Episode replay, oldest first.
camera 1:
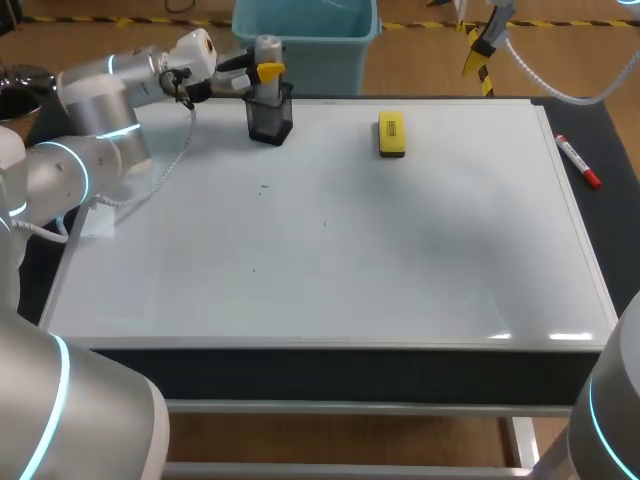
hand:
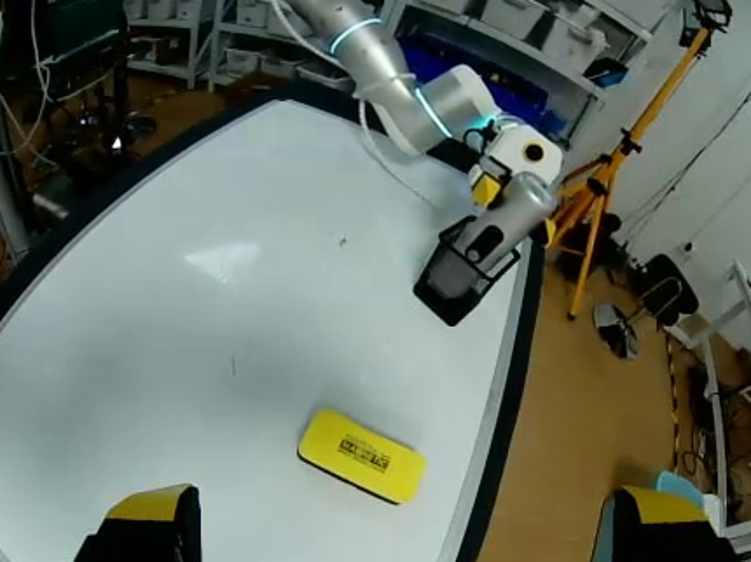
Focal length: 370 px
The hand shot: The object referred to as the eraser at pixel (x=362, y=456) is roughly 11 cm long.
